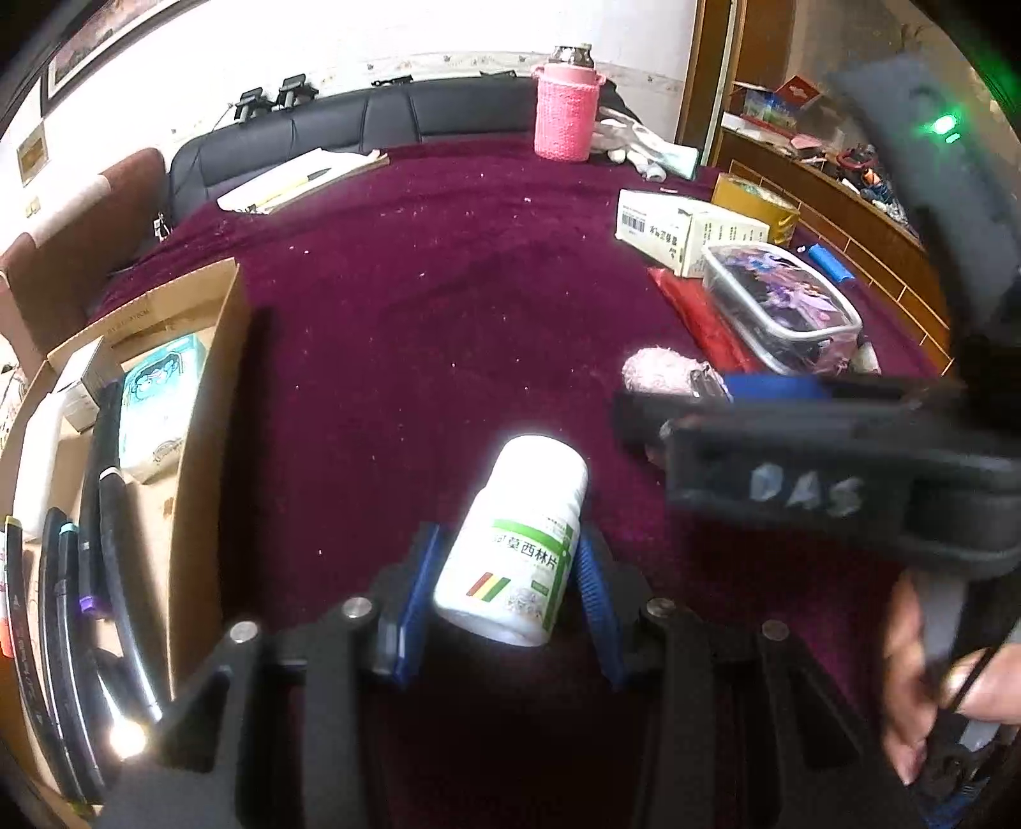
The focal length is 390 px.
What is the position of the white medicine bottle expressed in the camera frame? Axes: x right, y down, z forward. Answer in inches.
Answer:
(0.1, 1.2, 3.7)
